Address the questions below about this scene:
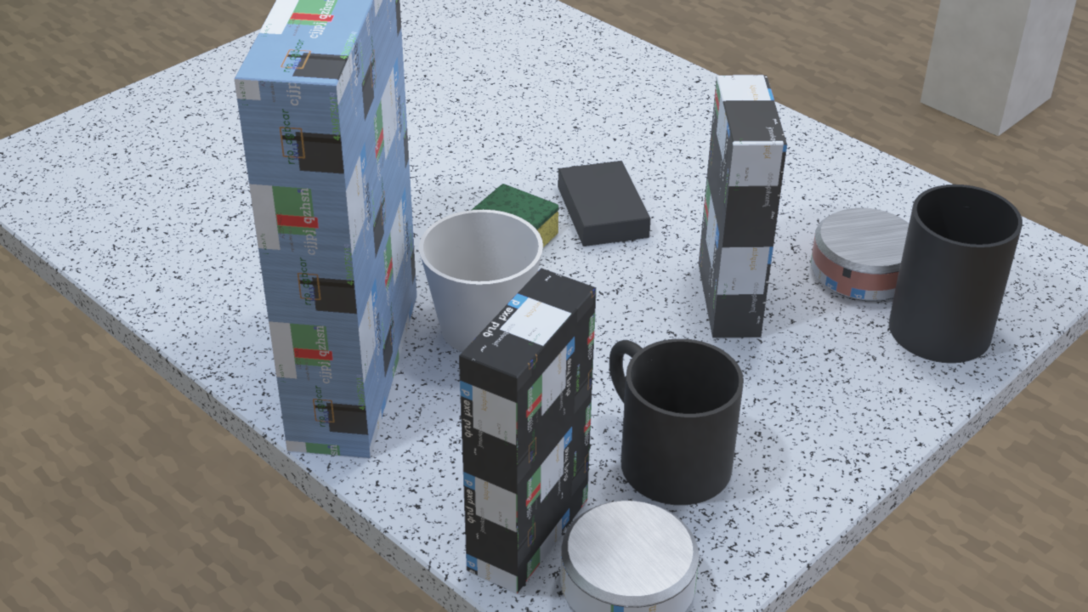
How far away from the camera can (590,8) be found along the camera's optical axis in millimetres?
3145

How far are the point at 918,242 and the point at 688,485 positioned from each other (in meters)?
0.252

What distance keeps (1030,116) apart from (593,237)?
1884 mm

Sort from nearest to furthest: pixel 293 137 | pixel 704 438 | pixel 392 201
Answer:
pixel 293 137 < pixel 704 438 < pixel 392 201

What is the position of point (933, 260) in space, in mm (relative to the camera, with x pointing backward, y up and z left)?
(-1043, 32, -277)

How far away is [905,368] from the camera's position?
1086mm

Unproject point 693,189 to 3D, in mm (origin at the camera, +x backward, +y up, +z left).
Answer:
(-1262, 100, -128)

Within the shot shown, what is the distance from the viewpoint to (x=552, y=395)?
33.75 inches

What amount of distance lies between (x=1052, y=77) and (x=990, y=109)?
18.3 cm

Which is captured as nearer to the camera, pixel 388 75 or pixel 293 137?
pixel 293 137

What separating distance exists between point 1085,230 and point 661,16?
102.3 centimetres

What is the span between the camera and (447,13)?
4.932ft

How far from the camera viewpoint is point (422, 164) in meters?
1.288

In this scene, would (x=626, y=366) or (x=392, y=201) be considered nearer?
(x=392, y=201)

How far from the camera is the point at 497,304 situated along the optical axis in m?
1.052

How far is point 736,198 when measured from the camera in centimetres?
102.8

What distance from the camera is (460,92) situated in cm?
138.3
